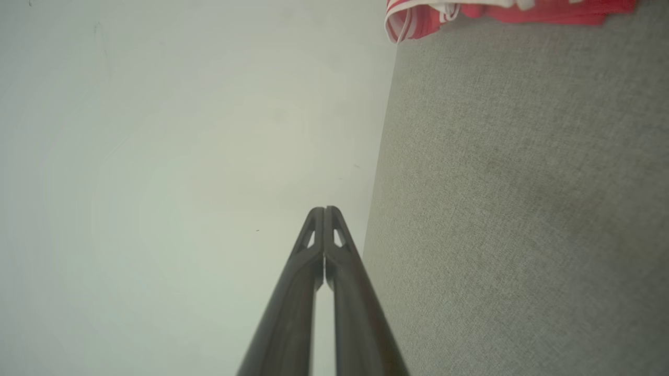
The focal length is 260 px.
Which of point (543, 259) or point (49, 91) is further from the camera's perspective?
point (49, 91)

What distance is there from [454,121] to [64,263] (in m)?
0.867

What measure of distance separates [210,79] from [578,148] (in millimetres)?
567

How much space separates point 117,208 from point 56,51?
322 mm

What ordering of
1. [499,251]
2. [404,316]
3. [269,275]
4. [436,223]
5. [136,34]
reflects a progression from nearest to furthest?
[499,251] → [436,223] → [404,316] → [136,34] → [269,275]

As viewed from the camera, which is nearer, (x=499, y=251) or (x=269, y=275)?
(x=499, y=251)

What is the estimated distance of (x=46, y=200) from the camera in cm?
53.4

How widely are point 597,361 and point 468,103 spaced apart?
0.188m

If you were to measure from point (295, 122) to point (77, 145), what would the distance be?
45.4 cm

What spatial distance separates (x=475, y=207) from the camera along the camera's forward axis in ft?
0.653

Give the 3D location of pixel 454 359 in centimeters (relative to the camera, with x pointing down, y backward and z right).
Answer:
(13.0, -21.6, 10.3)

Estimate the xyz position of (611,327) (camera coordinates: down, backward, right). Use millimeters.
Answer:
(55, -109, 126)

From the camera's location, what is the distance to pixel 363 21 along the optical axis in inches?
18.59

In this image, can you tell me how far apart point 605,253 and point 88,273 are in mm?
926

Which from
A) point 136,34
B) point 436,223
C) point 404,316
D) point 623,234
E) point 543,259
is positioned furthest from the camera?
point 136,34

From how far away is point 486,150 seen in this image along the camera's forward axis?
0.189m

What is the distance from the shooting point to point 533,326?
5.80 inches

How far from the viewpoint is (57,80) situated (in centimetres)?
46.0

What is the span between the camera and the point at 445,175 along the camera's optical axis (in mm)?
241

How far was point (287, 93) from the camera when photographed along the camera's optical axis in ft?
1.702

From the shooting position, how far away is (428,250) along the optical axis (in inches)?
10.45

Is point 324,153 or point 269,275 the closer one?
point 324,153

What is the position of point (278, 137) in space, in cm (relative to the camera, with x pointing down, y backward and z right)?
(-15.1, -55.2, -12.1)
